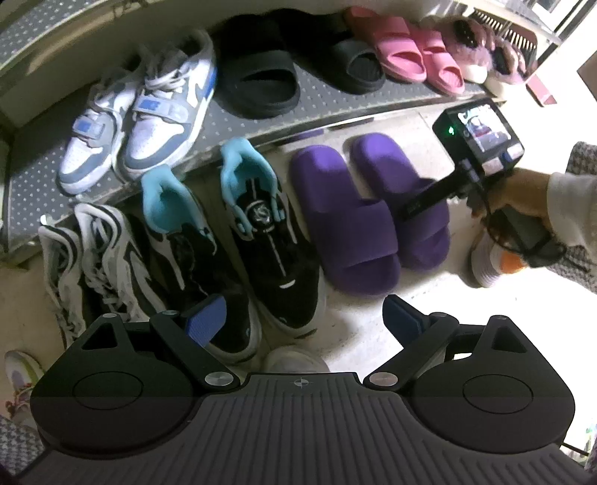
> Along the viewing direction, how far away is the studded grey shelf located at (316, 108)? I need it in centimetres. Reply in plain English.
The estimated depth of the studded grey shelf located at (316, 108) from the camera is 41.3 centimeters.
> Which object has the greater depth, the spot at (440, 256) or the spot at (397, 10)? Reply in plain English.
Between the spot at (440, 256) and the spot at (397, 10), the more distant from the lens is the spot at (397, 10).
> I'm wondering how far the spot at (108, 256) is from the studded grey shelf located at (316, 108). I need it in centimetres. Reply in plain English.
The studded grey shelf located at (316, 108) and the spot at (108, 256) sit about 36.7 centimeters from each other.
